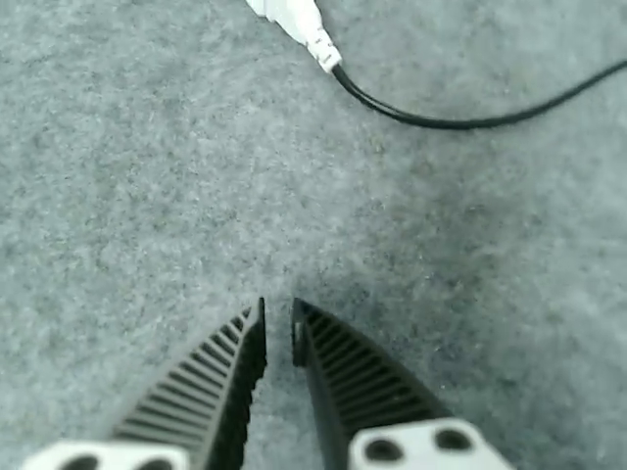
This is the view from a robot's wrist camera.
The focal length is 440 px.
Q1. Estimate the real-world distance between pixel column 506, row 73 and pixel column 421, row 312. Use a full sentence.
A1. Pixel column 421, row 312 lies at a distance from pixel column 506, row 73 of about 0.084 m.

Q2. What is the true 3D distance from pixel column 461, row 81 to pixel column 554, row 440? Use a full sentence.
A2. The distance separating pixel column 461, row 81 and pixel column 554, row 440 is roughly 0.118 m.

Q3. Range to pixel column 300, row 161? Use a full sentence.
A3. From where the picture was taken, pixel column 300, row 161 is about 0.147 m away.

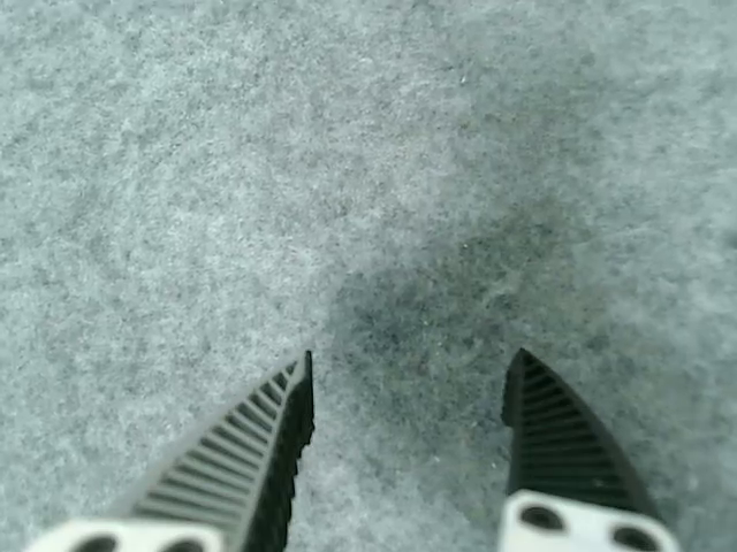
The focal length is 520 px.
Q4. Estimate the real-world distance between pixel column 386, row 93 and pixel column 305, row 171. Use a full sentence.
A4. Pixel column 305, row 171 lies at a distance from pixel column 386, row 93 of about 0.030 m.

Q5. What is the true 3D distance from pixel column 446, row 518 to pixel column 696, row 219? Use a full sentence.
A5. The distance separating pixel column 446, row 518 and pixel column 696, row 219 is roughly 0.103 m.

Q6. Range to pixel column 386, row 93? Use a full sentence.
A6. From where the picture was taken, pixel column 386, row 93 is about 0.142 m away.

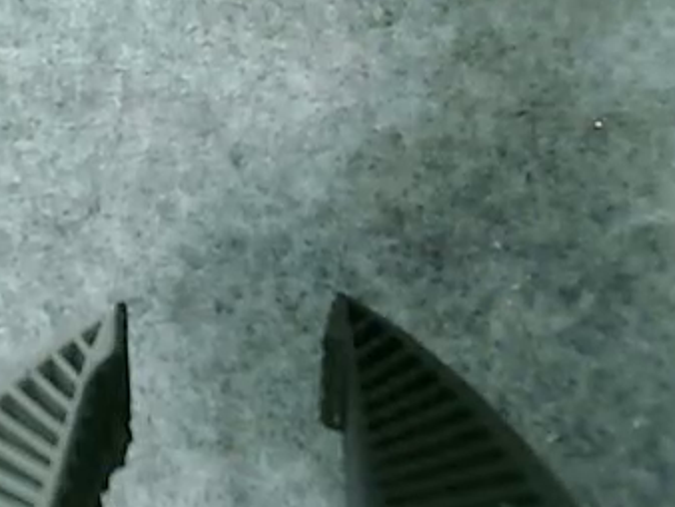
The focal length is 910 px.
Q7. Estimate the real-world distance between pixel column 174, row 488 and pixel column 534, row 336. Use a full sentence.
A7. Pixel column 534, row 336 lies at a distance from pixel column 174, row 488 of about 0.064 m.

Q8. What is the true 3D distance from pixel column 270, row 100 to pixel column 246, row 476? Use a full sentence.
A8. The distance separating pixel column 270, row 100 and pixel column 246, row 476 is roughly 0.062 m.

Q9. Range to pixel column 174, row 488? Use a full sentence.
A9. From where the picture was taken, pixel column 174, row 488 is about 0.153 m away.

